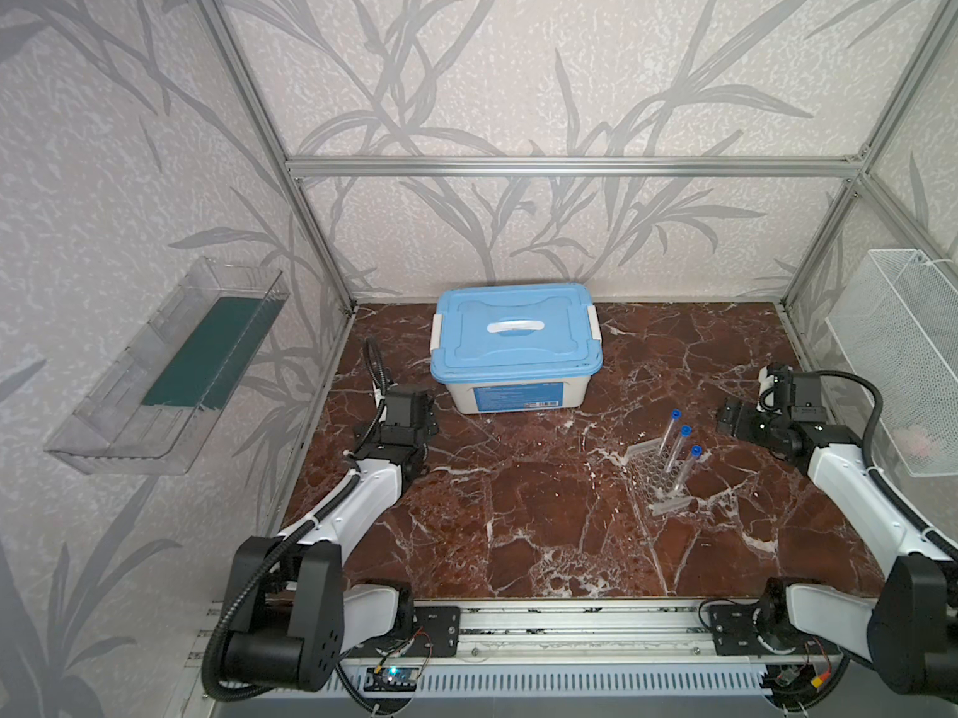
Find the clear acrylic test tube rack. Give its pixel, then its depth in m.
(667, 492), 0.901 m
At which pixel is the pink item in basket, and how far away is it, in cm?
(915, 439), 74.4 cm
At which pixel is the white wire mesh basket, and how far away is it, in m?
(945, 375), 0.647 m
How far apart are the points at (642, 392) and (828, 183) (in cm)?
61.6
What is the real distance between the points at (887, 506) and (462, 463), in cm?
70.9
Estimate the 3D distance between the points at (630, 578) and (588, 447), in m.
0.257
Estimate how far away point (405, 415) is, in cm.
68.8
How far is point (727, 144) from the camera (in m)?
0.957
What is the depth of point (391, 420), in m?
0.690
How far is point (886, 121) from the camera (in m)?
0.888
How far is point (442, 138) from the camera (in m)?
0.942
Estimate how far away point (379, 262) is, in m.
1.183
